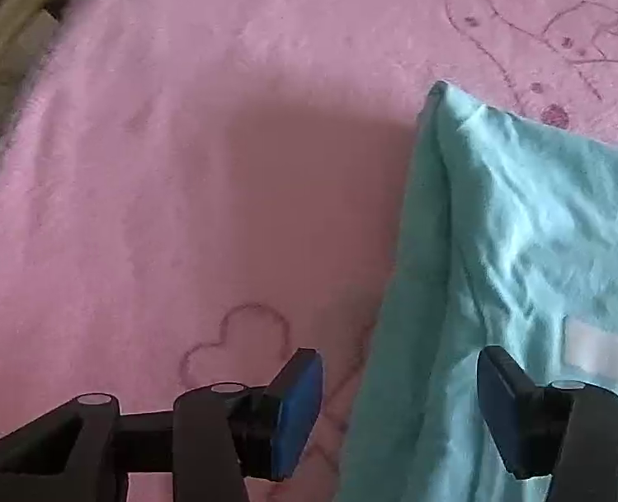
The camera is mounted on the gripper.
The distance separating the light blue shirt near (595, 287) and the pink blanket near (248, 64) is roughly 0.157 metres.
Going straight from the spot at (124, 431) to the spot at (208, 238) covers 0.113 metres.
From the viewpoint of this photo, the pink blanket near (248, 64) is 0.237 metres away.
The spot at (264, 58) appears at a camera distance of 0.240 metres.
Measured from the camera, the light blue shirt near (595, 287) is 0.198 metres away.
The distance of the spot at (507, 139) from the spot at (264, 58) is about 0.102 metres.
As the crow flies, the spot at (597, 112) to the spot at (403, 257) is 0.133 metres.
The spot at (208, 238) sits 0.203 metres from the camera.
